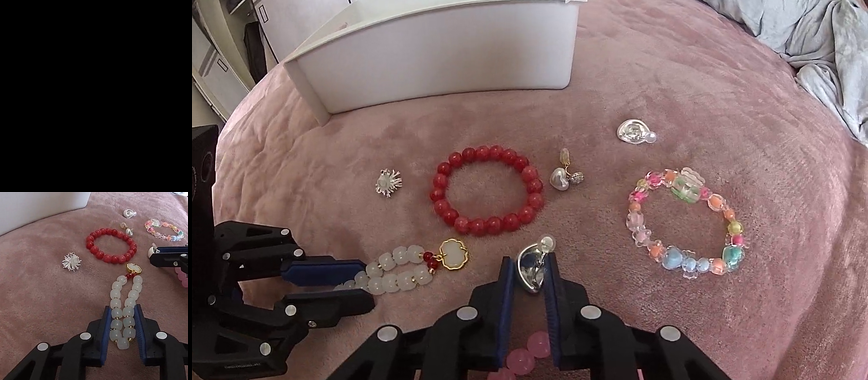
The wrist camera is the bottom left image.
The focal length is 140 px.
The spot at x=71, y=354 lies at roughly 2.6 inches from the camera.
Depth-wise, the spot at x=42, y=206 exceeds the spot at x=178, y=257 by 1.7 inches.
From the viewpoint of this photo, the spot at x=160, y=262 is 6.1 inches away.
Of the spot at x=41, y=243 and the spot at x=145, y=316, the camera is closer to the spot at x=145, y=316.
In the real scene, the spot at x=41, y=243 and the spot at x=42, y=206 are separated by 3.0 inches, point to point.
Measured from the camera, the spot at x=159, y=264 is 6.2 inches away.
